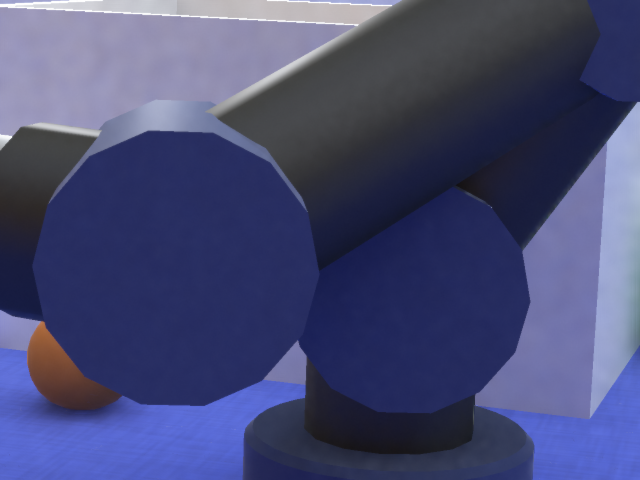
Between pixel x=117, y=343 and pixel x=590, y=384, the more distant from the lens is pixel x=590, y=384.
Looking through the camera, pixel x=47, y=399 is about 97 centimetres away.
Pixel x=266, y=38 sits 102 centimetres from the camera.
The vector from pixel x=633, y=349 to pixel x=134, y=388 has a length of 57 centimetres.
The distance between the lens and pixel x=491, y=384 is 101 centimetres.
